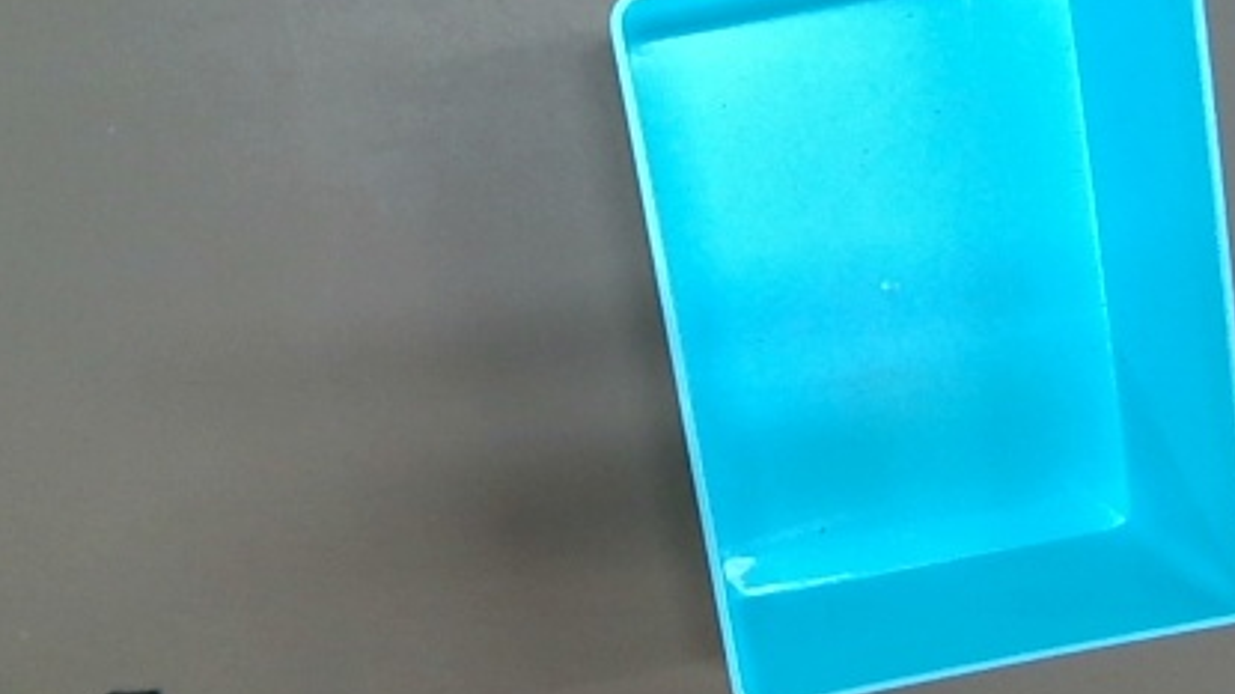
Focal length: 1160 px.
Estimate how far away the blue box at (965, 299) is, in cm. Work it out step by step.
Real span ≈ 25.4 cm
Endpoints: (674, 353), (1227, 252)
Span in the image = √((1227 - 674)² + (353 - 252)²) = 562 px
Distance = focal length × real span / span in the image = 1160 × 25.4 / 562 = 52.4 cm
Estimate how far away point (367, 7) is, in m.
0.561
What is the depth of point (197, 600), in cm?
60.5
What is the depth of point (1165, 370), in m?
0.542
